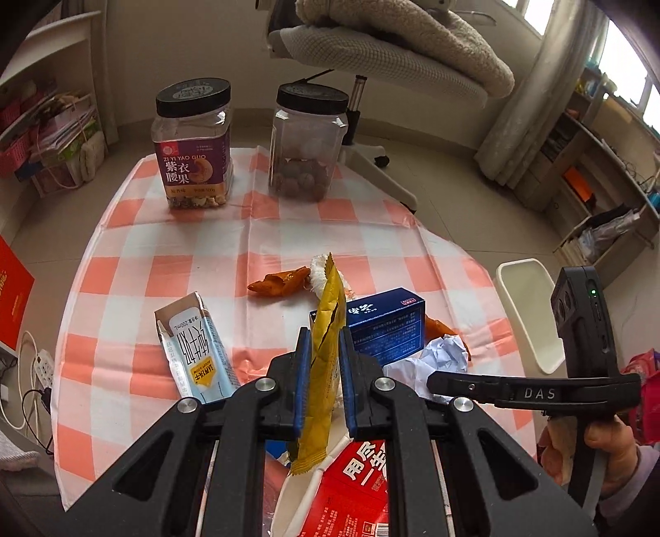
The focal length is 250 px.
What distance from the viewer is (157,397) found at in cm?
18.2

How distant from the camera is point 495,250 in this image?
33.64 inches

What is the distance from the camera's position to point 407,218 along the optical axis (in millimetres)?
382

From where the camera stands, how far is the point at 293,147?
0.294m

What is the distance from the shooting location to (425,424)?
0.057m

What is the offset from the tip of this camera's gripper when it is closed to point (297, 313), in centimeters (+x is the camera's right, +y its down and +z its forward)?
(-2.9, 0.8, 13.5)

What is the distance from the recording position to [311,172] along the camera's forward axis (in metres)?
0.337

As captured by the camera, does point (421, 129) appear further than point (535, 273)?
Yes

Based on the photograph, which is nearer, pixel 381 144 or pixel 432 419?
pixel 432 419

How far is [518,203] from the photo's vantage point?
1.209m

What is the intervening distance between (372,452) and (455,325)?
0.203m

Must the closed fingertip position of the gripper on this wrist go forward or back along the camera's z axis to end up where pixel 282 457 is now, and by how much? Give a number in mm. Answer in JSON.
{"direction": "forward", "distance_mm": 36}

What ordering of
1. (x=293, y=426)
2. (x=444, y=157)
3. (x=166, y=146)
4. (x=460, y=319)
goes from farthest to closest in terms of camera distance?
(x=444, y=157) → (x=460, y=319) → (x=166, y=146) → (x=293, y=426)

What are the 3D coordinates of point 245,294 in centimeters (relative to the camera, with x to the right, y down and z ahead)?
(-8.5, 2.3, 26.3)

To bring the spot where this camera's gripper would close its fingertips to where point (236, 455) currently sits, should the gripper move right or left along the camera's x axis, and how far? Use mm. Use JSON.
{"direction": "left", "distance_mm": 20}

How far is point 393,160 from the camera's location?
1.049m

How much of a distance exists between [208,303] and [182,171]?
16.8 centimetres

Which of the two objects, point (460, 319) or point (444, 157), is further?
point (444, 157)

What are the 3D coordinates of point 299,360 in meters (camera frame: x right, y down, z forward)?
(-0.009, 0.032, 0.090)

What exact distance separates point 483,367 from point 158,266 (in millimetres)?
425

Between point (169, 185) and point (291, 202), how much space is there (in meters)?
0.176

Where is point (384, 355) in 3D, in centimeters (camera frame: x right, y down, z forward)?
(5.2, 7.1, 21.0)

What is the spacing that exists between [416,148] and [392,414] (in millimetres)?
1440

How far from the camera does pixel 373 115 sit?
108.1 cm

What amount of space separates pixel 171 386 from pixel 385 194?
1.372 feet

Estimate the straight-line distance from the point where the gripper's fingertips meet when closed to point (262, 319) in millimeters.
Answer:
138

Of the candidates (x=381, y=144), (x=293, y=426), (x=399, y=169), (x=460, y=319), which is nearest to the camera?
(x=293, y=426)
